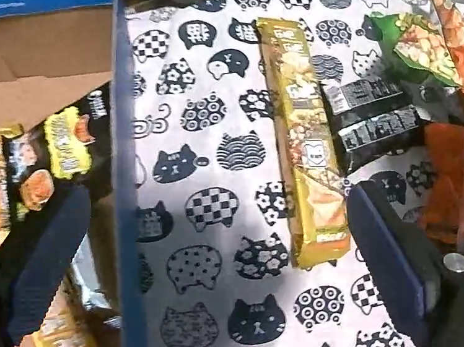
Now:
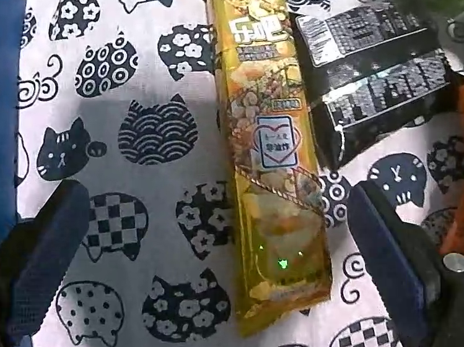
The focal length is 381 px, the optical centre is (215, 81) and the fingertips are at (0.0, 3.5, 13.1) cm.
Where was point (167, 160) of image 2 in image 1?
[249, 167]
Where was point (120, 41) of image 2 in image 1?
[213, 97]
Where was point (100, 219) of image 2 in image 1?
[205, 204]
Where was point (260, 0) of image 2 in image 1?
[302, 74]
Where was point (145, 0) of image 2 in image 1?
[228, 72]
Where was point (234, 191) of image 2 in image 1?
[293, 182]
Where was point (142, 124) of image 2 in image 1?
[232, 147]
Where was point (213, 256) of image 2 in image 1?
[277, 224]
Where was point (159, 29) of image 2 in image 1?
[238, 91]
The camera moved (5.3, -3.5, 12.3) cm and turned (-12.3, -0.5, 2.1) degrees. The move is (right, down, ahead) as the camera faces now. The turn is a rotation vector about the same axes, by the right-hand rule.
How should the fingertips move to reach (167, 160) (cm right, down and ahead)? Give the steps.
Same point in image 1: (249, 167)
Lens distortion: small
With the camera's turn undone = (249, 167) rotated by (12.3, 0.5, -2.1) degrees = (253, 83)
Disparity in x = 253 − 167 = 86 px
Pixels from centre = 253 − 215 = 38 px
Depth = (focal length × move right − pixels from centre × move ahead) / disparity = (381 × 5.3 − 38 × 12.3) / 86 = (2019.3 − 467.4) / 86 = 1551.9 / 86 = 18.0 cm
Right of the camera = (x − centre x) × depth / focal length = (167 − 215) × 18.0 / 381 = -2.3 cm
Down from the camera = (y − centre y) × depth / focal length = (160 − 81) × 18.0 / 381 = 3.7 cm
From the fingertips = (right, down, depth) − fingertips = (-2.3, 3.7, 18.0) − (0.0, 3.5, 13.1) = (-2.3, 0.2, 4.9) cm
Is that point where the fingertips would close? no
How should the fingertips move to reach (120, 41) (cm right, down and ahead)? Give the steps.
Same point in image 1: (213, 97)
Lens distortion: small
With the camera's turn undone = (213, 97) rotated by (12.3, 0.5, -2.1) degrees = (215, 15)
Disparity in x = 215 − 120 = 95 px
Pixels from centre = 215 − 215 = 0 px
Depth = (focal length × move right − pixels from centre × move ahead) / disparity = (381 × 5.3 − 0 × 12.3) / 95 = (2019.3 − 0) / 95 = 2019.3 / 95 = 21.3 cm
Right of the camera ≈ -5.5 cm
Down from the camera ≈ -2.3 cm
From the fingertips = (right, down, depth) − fingertips = (-5.5, -2.3, 21.3) − (0.0, 3.5, 13.1) = (-5.5, -5.8, 8.2) cm
Is that point where the fingertips would close? no
